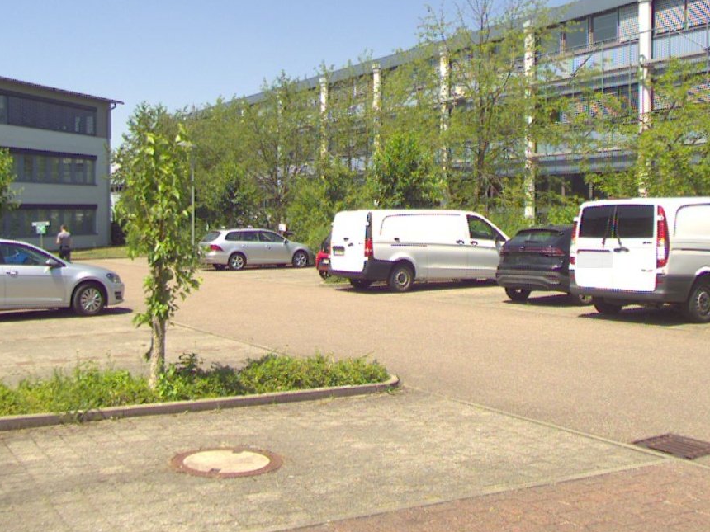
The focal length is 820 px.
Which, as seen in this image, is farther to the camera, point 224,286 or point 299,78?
point 299,78

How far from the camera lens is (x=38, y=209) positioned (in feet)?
160

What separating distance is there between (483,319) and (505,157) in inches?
839

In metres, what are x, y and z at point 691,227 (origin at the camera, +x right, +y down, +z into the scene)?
(5.00, -0.58, 12.83)

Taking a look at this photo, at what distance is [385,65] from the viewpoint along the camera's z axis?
40.2 meters

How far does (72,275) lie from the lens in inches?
581

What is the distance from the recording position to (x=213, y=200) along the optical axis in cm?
3073

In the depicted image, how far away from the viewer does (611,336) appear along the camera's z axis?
11.4 metres

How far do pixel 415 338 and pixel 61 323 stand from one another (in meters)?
6.04

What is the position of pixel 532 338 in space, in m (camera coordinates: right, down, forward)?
(2.33, 0.92, 11.30)

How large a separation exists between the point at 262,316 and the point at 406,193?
8647 mm

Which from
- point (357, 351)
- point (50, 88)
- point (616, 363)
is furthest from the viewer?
point (50, 88)

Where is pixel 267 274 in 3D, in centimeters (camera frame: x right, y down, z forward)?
(-275, 23, 2537)

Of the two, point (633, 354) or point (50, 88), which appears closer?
point (633, 354)

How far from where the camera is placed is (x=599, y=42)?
34.7 metres

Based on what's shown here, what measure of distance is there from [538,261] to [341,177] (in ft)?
62.3

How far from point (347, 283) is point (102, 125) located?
3886 centimetres

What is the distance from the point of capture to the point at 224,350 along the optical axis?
416 inches

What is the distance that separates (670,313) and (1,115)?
41861 mm

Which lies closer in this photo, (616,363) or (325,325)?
(616,363)

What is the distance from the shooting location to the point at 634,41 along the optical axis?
32881 mm

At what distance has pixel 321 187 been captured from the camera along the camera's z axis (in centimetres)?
3351

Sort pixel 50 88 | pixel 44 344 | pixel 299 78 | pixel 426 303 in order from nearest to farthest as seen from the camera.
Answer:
pixel 44 344, pixel 426 303, pixel 299 78, pixel 50 88
